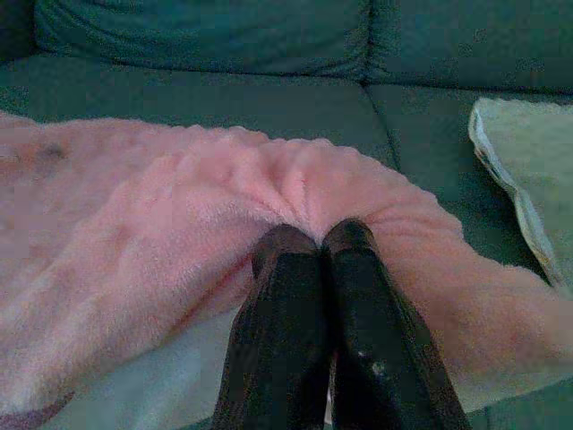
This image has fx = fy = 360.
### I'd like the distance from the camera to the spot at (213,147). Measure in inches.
5.3 in

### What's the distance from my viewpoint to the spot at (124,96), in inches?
16.8 in

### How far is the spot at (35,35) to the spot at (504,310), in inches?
25.5 in

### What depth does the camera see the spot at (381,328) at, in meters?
0.060 m

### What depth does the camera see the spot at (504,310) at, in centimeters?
8.0 cm

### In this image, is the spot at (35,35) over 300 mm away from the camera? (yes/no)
yes

